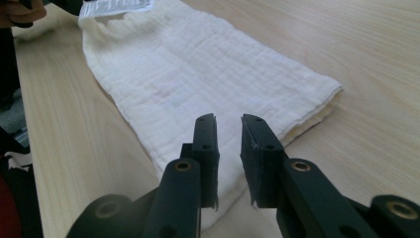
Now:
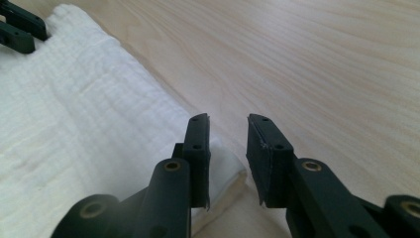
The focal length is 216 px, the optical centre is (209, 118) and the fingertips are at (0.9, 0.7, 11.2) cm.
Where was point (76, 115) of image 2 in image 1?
[195, 61]
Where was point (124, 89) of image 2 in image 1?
[234, 43]
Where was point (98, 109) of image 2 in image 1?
[214, 57]
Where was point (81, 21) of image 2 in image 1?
[176, 4]
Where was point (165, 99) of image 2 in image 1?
[269, 49]
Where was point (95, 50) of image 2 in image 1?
[201, 20]
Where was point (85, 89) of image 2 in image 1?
[199, 45]
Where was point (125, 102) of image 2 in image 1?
[237, 51]
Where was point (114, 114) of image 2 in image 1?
[229, 59]
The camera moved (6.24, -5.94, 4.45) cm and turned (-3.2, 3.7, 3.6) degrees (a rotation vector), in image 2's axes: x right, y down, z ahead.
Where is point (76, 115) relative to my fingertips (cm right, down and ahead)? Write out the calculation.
In image 1: (195, 61)
Lens distortion: small
Corrected for the turn = (195, 61) rotated by (3.2, -3.7, -3.6) degrees = (177, 49)
Disparity in x = 177 − 76 = 101 px
Pixels from centre = 177 − 209 = -32 px
Depth = (focal length × move right − pixels from centre × move ahead) ÷ disparity = (216 × 6.24 − (-32) × 4.45) ÷ 101 = (1347.84 − (-142.4)) ÷ 101 = 1490.24 ÷ 101 = 14.8 cm
Right of the camera = (x − centre x) × depth ÷ focal length = (76 − 209) × 14.8 ÷ 216 = -9.1 cm
Down from the camera = (y − centre y) × depth ÷ focal length = (115 − 118) × 14.8 ÷ 216 = -0.2 cm
Offset = (right, down, depth) − fingertips = (-9.1, -0.2, 14.8) − (0.9, 0.7, 11.2) = (-10.0, -0.9, 3.6) cm
Between the fingers? no
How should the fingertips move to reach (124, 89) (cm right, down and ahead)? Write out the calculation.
In image 1: (234, 43)
Lens distortion: small
Corrected for the turn = (234, 43) rotated by (3.2, -3.7, -3.6) degrees = (215, 29)
Disparity in x = 215 − 124 = 91 px
Pixels from centre = 215 − 209 = 6 px
Depth = (focal length × move right − pixels from centre × move ahead) ÷ disparity = (216 × 6.24 − 6 × 4.45) ÷ 91 = (1347.84 − 26.7) ÷ 91 = 1321.14 ÷ 91 = 14.5 cm
Right of the camera = (x − centre x) × depth ÷ focal length = (124 − 209) × 14.5 ÷ 216 = -5.7 cm
Down from the camera = (y − centre y) × depth ÷ focal length = (89 − 118) × 14.5 ÷ 216 = -1.9 cm
Offset = (right, down, depth) − fingertips = (-5.7, -1.9, 14.5) − (0.9, 0.7, 11.2) = (-6.6, -2.6, 3.3) cm
Between the fingers? no
